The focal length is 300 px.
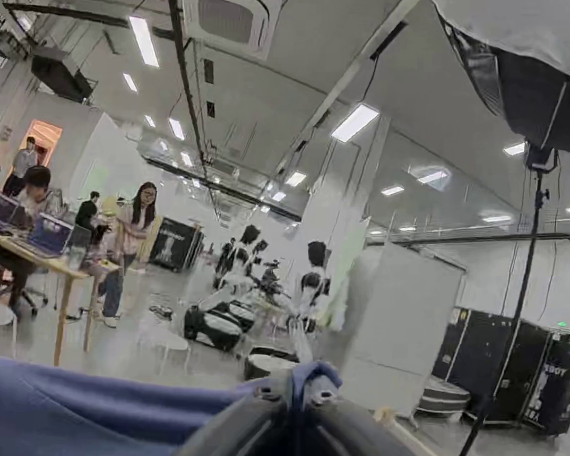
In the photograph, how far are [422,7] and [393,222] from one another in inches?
194.38

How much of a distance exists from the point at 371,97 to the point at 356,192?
6.480 ft

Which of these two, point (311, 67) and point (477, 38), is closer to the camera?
point (477, 38)

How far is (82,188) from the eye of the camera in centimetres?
564.3

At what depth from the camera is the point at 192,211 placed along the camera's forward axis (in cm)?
739.5

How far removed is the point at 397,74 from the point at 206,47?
3.932 metres

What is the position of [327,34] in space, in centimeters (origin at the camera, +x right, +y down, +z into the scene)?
(65.0, -318.0, 429.6)

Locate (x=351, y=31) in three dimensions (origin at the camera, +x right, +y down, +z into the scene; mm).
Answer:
(988, -3089, 4029)

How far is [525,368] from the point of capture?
9.122 ft

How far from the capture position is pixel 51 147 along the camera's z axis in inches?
204.61

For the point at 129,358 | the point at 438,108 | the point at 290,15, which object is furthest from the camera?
the point at 438,108

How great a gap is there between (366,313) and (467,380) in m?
1.966

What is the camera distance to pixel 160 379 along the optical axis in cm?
213.5

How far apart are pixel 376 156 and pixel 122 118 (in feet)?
20.426

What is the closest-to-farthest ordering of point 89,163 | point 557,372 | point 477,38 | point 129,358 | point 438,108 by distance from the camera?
point 477,38 < point 129,358 < point 557,372 < point 438,108 < point 89,163

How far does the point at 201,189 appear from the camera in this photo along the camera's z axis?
7.777 m

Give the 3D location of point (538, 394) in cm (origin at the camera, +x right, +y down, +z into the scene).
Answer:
(344.2, 224.9, 270.7)

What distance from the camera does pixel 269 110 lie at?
6970 mm

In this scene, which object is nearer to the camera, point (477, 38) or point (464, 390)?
point (477, 38)

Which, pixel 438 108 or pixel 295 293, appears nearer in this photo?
pixel 295 293

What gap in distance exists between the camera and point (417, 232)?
7069 mm

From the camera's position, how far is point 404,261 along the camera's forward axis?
2.859 metres

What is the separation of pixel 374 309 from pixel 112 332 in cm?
264.0
